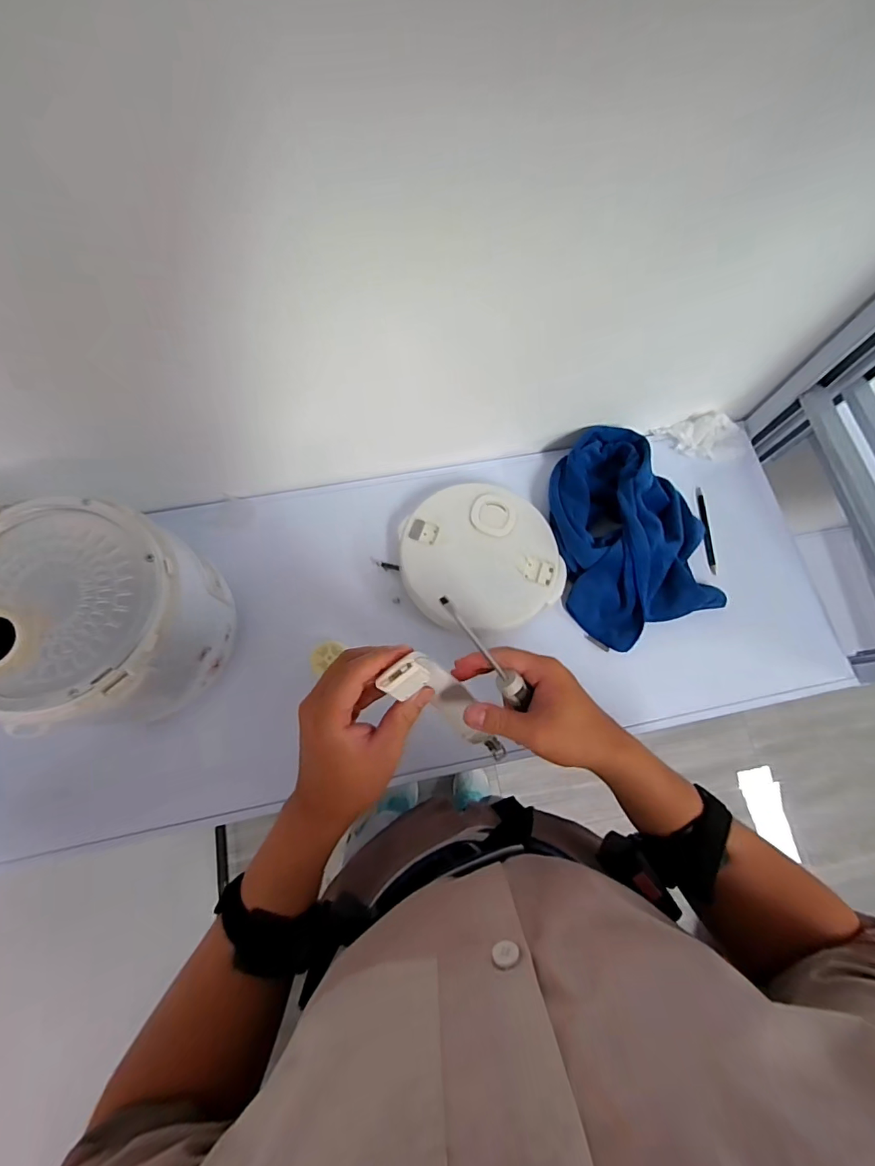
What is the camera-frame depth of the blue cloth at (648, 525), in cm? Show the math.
Edge pixels: (584, 430), (670, 621)
Physical size across the view ≈ 27.7 cm
Size in pixels = sqrt((670 - 584)^2 + (621 - 430)^2) = 209 px
Focal length ≈ 480 px
Depth = focal length * physical size / size in pixels = 480 * 27.7 / 209 = 63.6 cm
